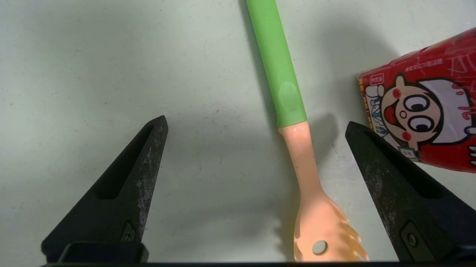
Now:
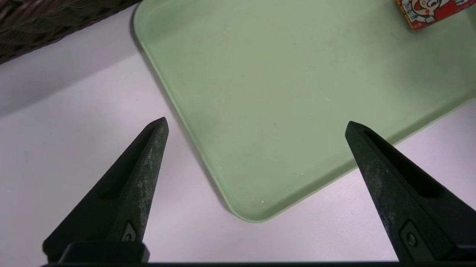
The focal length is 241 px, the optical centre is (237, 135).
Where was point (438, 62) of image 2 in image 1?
hidden
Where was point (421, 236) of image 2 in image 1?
on the gripper
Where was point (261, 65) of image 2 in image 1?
[22, 155]
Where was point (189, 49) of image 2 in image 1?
out of view
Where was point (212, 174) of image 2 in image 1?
out of view
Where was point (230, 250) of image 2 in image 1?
out of view
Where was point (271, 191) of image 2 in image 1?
out of view
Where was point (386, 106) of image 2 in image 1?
out of view
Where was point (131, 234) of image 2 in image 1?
on the gripper
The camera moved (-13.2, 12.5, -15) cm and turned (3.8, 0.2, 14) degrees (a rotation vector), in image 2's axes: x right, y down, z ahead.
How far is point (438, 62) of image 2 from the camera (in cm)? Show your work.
Same point in image 1: hidden, so can't triangulate
Depth ≈ 29.4 cm
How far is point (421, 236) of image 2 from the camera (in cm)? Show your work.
Same point in image 1: it moves with the camera, so can't triangulate
Depth ≈ 7.2 cm
